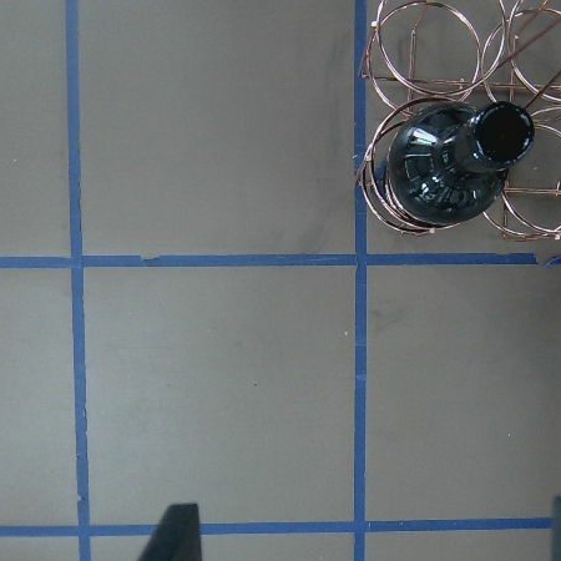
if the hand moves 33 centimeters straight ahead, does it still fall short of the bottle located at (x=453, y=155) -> No.
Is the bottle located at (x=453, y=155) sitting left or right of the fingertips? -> Right.
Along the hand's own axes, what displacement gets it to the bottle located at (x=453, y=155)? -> 5.0 centimeters to the right; 11.9 centimeters up; 14.3 centimeters forward.
